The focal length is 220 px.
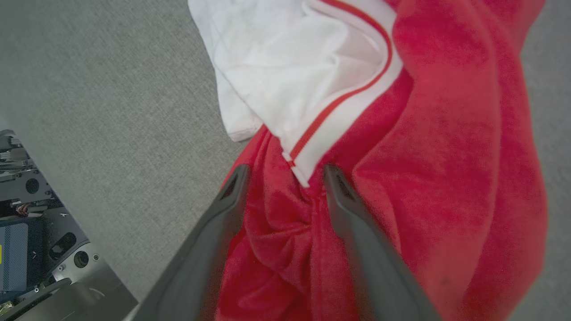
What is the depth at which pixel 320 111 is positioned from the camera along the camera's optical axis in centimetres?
9.0

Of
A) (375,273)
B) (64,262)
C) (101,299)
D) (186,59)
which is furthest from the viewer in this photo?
(64,262)

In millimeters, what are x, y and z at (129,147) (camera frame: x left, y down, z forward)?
(98, -7, 136)

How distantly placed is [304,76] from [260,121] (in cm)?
3.2

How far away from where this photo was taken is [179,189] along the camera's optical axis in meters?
0.135

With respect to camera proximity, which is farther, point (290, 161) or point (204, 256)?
point (290, 161)

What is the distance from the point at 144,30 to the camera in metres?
0.130

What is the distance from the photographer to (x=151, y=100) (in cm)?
13.3

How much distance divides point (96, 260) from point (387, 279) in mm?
464

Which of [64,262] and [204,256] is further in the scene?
[64,262]

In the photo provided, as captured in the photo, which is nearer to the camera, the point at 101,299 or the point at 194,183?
the point at 194,183

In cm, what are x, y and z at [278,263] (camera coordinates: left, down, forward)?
(0.3, 5.0, 10.4)

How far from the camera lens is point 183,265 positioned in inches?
2.47

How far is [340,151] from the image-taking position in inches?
3.63

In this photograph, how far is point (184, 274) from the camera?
0.200 feet

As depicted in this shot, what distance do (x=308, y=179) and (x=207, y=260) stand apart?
0.169ft

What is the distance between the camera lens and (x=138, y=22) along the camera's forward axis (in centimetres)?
13.0

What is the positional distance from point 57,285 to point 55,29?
341 mm

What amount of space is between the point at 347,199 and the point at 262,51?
0.080 metres

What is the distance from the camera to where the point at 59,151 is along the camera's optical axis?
0.142 m

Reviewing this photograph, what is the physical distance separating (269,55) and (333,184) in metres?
0.069

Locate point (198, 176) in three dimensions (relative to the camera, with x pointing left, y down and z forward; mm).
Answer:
(52, 11, 133)

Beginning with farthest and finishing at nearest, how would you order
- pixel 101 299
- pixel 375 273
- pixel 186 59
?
1. pixel 101 299
2. pixel 186 59
3. pixel 375 273
